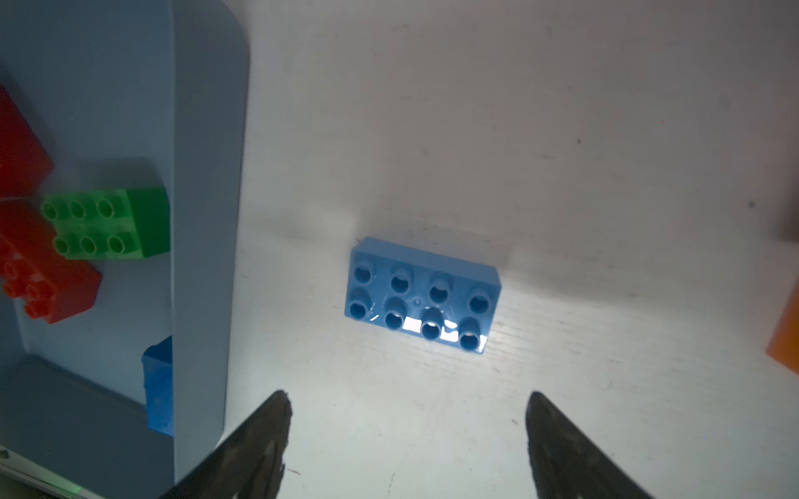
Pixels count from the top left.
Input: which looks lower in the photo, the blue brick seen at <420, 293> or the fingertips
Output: the fingertips
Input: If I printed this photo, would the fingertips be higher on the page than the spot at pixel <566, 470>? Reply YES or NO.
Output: YES
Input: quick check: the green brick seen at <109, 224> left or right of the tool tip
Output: left
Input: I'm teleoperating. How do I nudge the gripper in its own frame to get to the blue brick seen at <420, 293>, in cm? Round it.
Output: 1 centimeter to the right, 2 centimeters up, 3 centimeters forward
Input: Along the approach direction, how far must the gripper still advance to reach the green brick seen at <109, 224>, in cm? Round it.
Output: 6 centimeters
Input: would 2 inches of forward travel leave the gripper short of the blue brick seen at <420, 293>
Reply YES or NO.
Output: NO
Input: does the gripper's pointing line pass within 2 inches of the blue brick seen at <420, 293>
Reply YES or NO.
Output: YES
